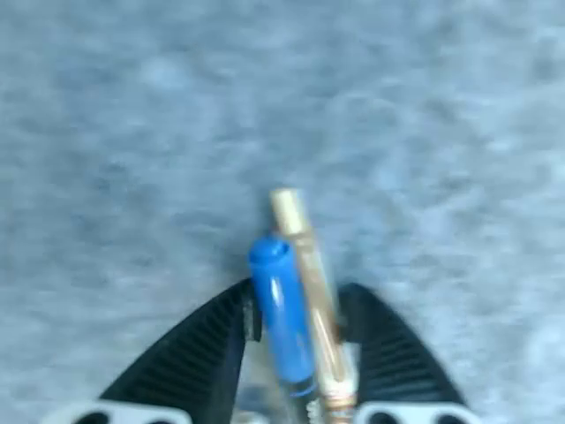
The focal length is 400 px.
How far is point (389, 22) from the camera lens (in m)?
0.107

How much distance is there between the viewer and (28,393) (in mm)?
153

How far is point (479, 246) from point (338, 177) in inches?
2.00

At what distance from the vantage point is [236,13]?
0.352ft

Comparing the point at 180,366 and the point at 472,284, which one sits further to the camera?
the point at 472,284

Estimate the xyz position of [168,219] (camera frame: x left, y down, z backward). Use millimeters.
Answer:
(40, 2, -128)

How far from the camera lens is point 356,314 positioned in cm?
11.1

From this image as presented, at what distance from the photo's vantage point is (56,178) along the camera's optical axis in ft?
0.407

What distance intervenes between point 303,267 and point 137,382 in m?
0.059

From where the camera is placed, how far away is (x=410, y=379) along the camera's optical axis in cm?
8.5

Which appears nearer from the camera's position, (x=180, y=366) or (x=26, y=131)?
(x=180, y=366)

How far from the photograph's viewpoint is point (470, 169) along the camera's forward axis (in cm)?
11.9

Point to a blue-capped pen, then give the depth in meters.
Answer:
(280, 318), 0.117 meters

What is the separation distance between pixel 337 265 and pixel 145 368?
67mm

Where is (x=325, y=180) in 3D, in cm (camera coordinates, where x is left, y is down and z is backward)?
(-1.0, -1.0, -12.2)

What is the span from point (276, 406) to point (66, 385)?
0.080 metres

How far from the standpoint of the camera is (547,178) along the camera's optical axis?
0.119m
